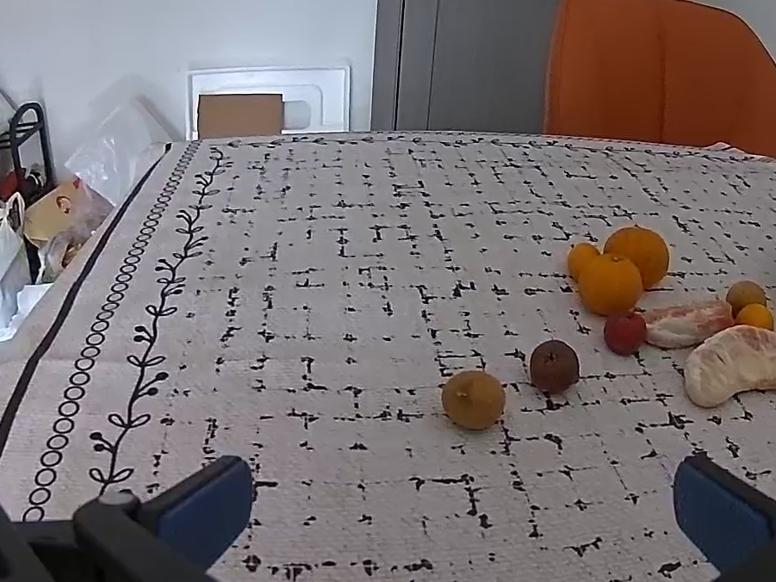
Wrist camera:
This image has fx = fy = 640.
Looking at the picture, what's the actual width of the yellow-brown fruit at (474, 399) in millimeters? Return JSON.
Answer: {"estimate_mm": 29}
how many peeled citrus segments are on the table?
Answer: There are two peeled segments.
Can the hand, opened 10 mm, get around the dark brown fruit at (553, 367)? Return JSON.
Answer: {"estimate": false}
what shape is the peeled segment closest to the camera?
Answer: It's a curved crescent, kind of like a fat bean.
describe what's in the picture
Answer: A gripper's two blue-padded fingers are over a table with a patterned light cloth and assorted fruit on it, with an orange chair and some bags in the background.
